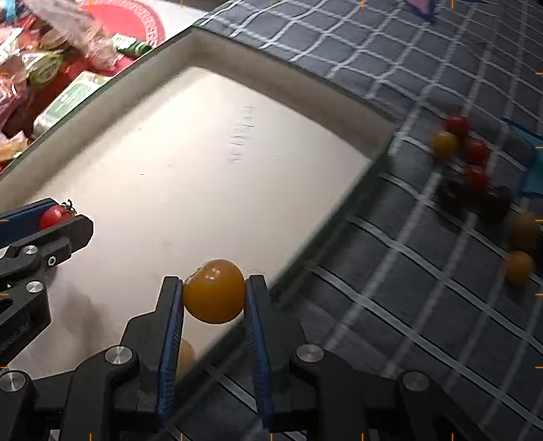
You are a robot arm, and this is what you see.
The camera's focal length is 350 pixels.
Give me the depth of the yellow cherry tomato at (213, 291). ~109mm
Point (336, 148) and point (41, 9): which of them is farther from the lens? point (41, 9)
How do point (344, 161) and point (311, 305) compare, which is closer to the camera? point (311, 305)
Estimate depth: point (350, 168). ~245mm
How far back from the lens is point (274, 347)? ~82mm
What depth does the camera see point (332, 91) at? ~248mm
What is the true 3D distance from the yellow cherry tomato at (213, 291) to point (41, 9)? ~618mm
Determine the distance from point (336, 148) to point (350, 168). ~19mm
